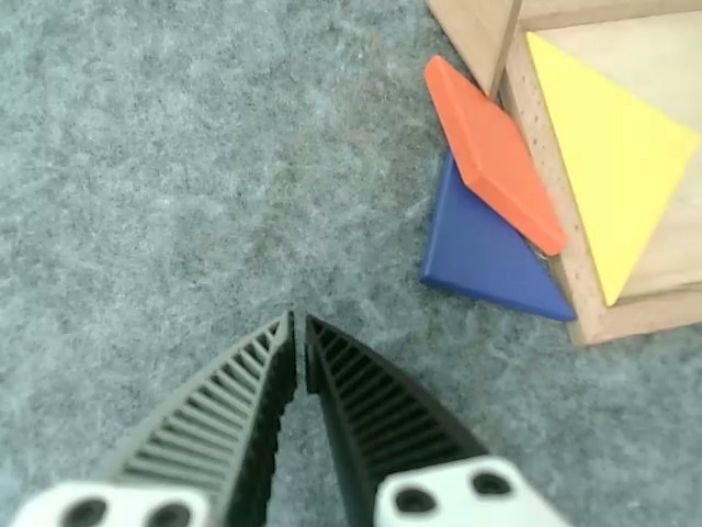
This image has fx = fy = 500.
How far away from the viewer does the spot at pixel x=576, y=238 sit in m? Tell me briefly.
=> It's roughly 0.147 metres from the lens.
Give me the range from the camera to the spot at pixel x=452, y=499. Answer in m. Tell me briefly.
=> 0.071 metres from the camera.
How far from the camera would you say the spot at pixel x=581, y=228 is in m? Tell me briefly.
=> 0.148 metres.
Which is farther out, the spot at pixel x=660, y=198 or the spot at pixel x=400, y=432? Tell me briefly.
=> I'd go with the spot at pixel x=660, y=198.
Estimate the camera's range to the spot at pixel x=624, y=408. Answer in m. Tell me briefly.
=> Depth: 0.146 metres.
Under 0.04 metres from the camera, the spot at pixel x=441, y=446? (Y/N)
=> N
